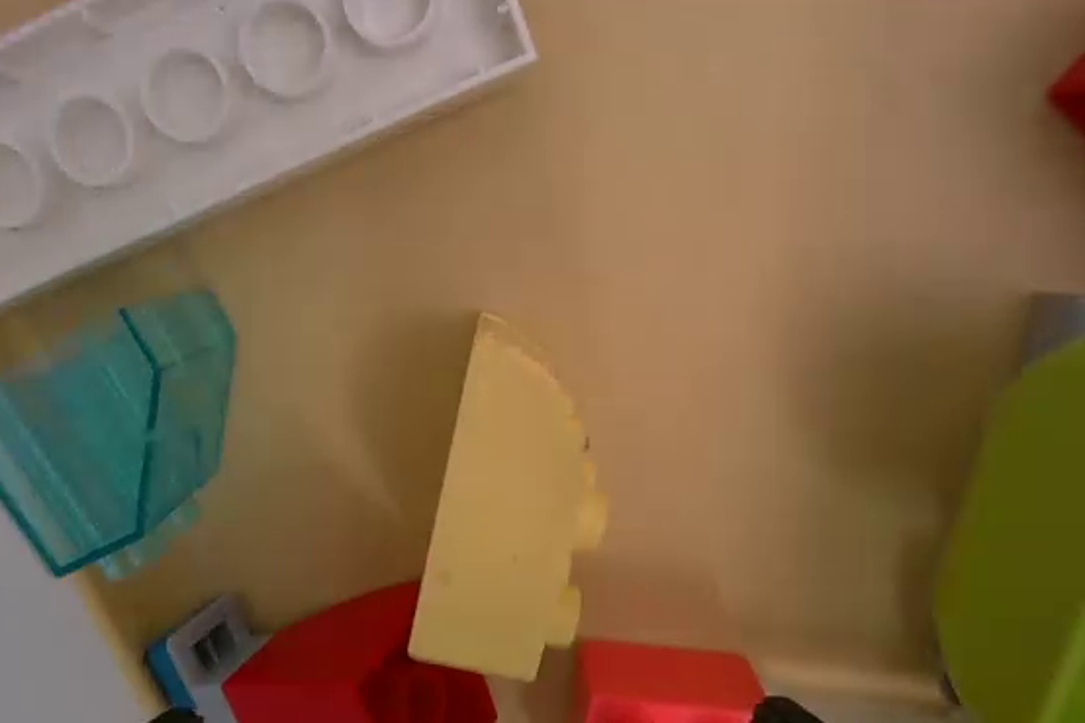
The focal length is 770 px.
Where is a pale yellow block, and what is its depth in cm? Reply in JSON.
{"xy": [521, 500], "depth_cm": 10.7}
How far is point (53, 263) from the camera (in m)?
0.122
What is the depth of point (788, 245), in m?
0.126
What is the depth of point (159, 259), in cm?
13.3
